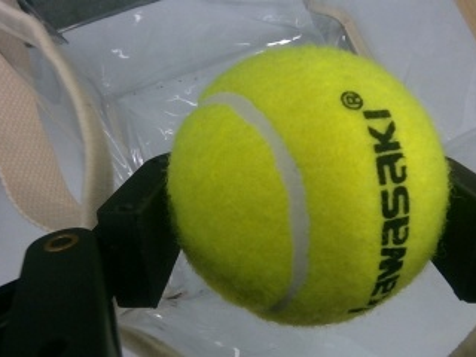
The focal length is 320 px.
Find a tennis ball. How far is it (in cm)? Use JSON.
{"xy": [307, 186], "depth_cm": 6.1}
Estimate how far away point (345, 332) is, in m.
0.259
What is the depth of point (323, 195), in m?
0.060
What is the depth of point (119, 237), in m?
0.072
